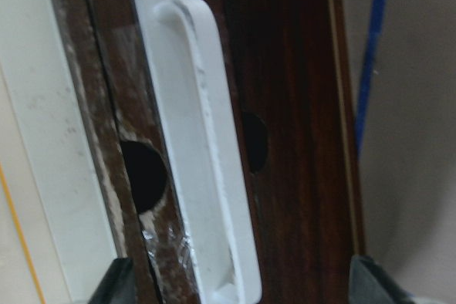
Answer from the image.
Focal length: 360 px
Query: gripper to the handle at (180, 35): go left or go right? Answer in a sentence.
Result: Aligning the TCP with the handle requires a shift to the left.
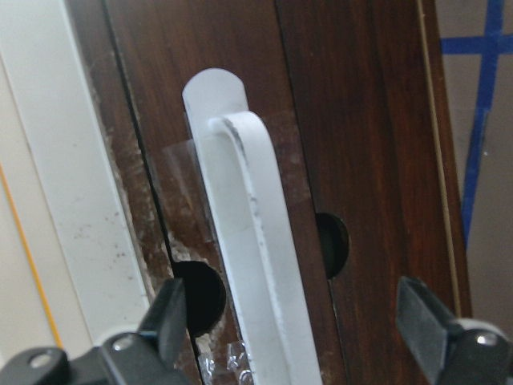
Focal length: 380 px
Query: gripper to the handle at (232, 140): go left or go right? Answer in a sentence.
Result: Aligning the TCP with the handle requires a shift to the left.
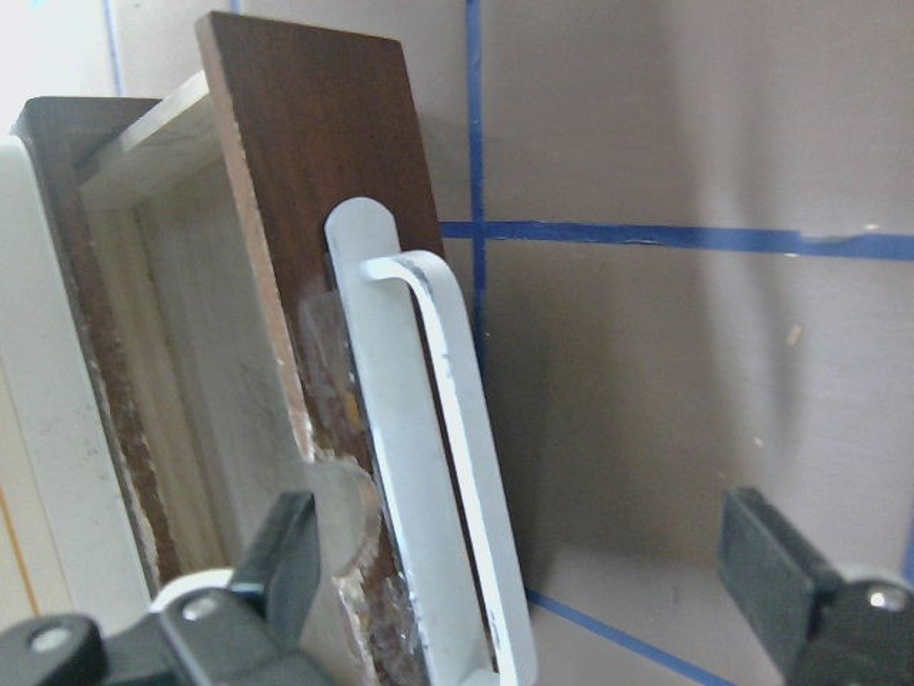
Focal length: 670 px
Query: gripper to the handle at (373, 267): go left or go right? Answer in a sentence.
Result: Aligning the TCP with the handle at (373, 267) requires a shift to the left.
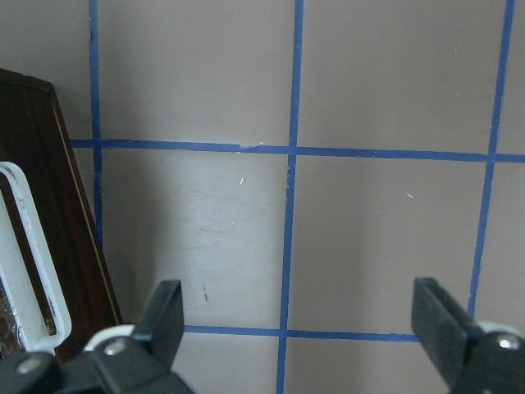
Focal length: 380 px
Query: gripper to the handle: go left or go right? Answer in a sentence.
Result: Aligning the TCP with the handle requires a shift to the left.
